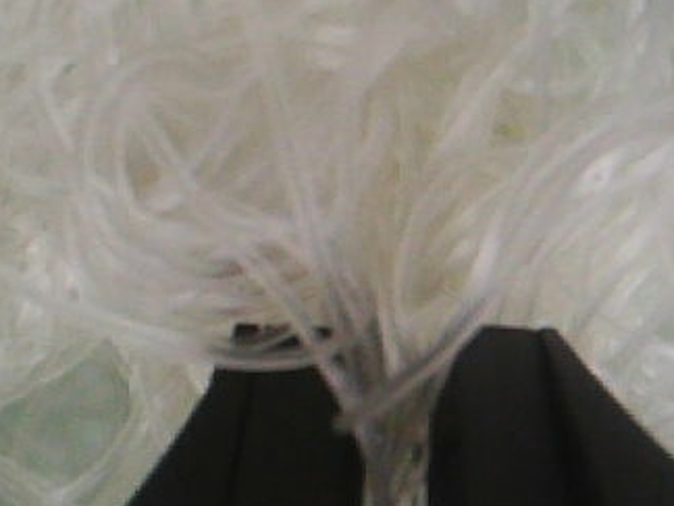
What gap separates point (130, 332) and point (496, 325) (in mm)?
46

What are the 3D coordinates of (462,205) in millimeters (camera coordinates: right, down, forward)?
(15, -6, 121)

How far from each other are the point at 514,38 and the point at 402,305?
4.1 centimetres

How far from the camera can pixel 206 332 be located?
121 millimetres

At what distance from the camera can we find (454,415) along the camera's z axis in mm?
99

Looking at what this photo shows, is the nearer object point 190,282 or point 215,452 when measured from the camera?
point 215,452

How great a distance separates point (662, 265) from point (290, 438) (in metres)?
0.068

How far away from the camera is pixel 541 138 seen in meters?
0.128

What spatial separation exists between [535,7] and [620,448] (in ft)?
0.224

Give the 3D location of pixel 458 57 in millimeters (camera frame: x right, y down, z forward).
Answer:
(15, -25, 127)

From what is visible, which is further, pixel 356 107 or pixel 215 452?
pixel 356 107

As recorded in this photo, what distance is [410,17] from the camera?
0.127 meters

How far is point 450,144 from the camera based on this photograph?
123 millimetres

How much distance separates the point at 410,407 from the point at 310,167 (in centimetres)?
3.1

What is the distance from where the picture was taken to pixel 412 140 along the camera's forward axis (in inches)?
4.81

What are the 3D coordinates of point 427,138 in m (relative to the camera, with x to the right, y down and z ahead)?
(0.011, -0.014, 0.123)

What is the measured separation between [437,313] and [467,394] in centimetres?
1.6

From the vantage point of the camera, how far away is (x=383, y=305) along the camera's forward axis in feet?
0.373

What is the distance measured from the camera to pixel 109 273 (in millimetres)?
130

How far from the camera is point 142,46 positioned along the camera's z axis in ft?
0.429

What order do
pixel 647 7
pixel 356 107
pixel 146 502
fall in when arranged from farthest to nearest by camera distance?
1. pixel 647 7
2. pixel 356 107
3. pixel 146 502

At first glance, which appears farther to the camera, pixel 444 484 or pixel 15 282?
pixel 15 282

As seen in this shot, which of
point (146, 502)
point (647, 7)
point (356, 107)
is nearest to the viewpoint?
point (146, 502)
